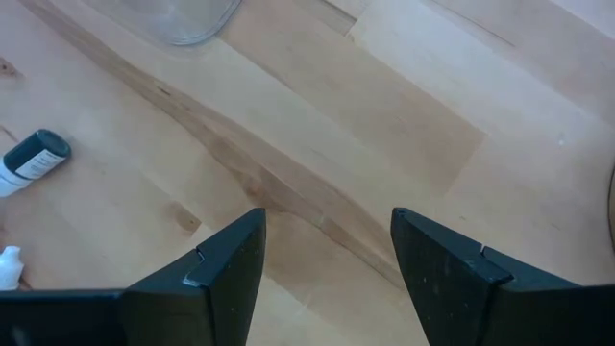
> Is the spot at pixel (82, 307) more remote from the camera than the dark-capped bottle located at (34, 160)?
No.
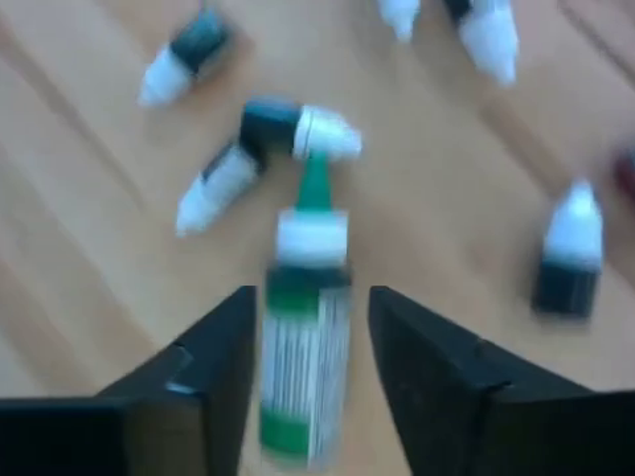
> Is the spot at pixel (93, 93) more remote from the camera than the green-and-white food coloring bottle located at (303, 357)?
Yes.
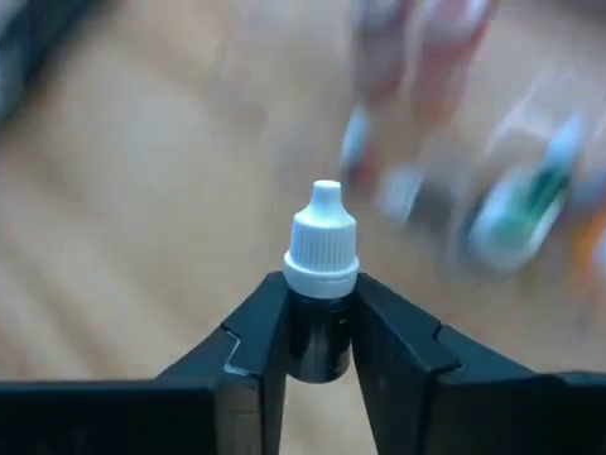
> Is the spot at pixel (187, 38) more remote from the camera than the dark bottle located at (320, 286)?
Yes.
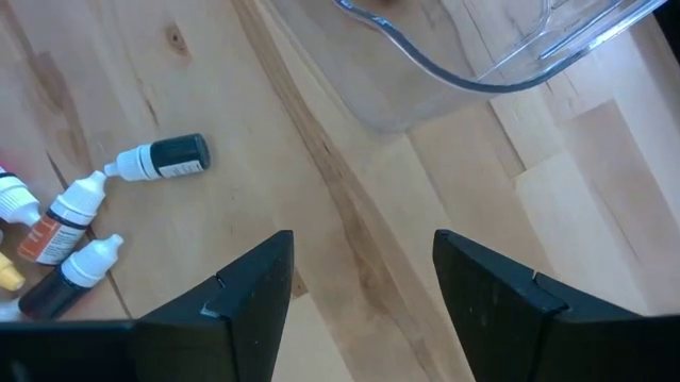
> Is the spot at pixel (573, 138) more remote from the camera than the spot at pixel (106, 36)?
Yes.
